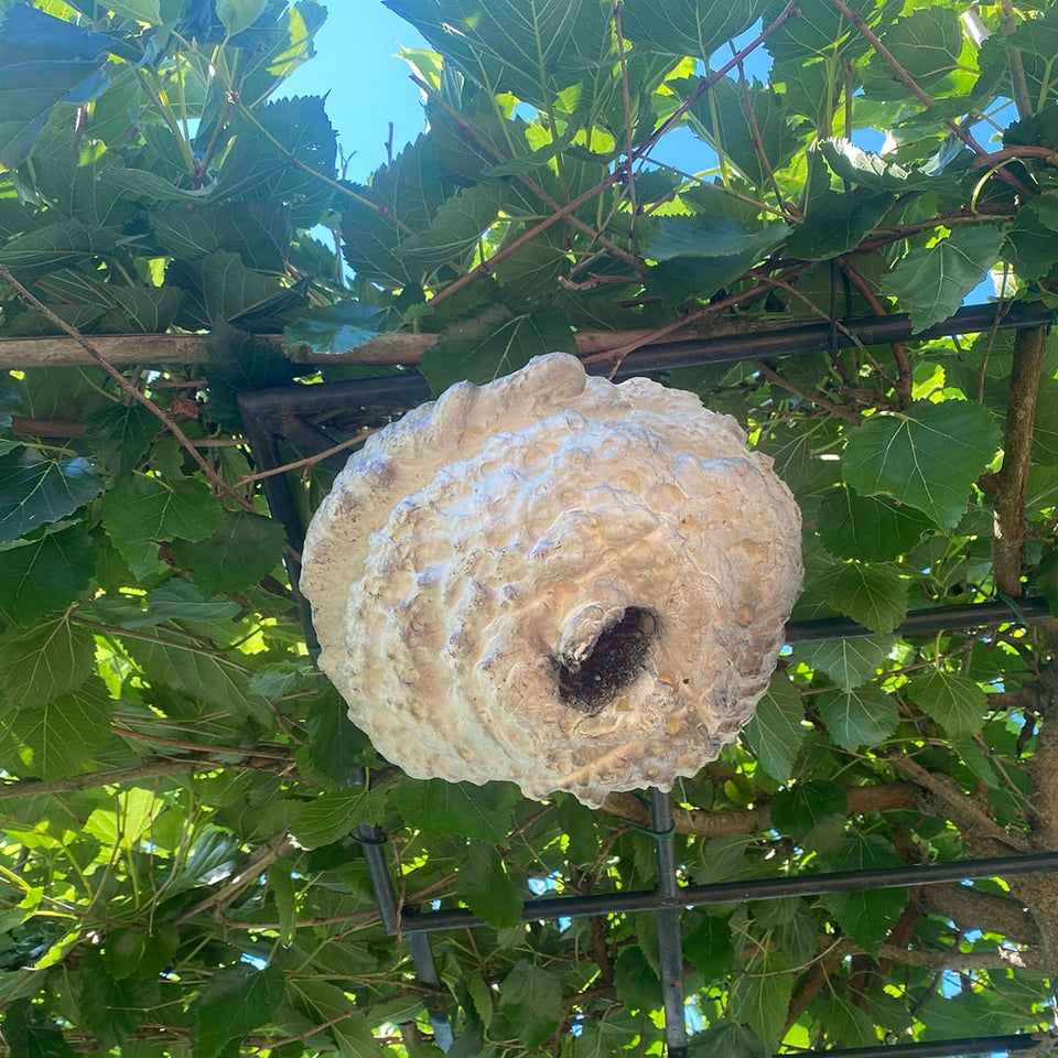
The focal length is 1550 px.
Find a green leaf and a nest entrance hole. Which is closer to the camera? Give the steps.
Green leaf: at (924, 456), depth ≈ 96.0 cm
Nest entrance hole: at (610, 662), depth ≈ 79.9 cm
Comparison: 79.9 < 96.0
Answer: nest entrance hole
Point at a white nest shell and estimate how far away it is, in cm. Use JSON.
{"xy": [552, 583], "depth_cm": 78.3}
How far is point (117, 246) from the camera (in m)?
1.017
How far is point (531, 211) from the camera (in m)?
1.021
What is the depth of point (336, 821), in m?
1.203
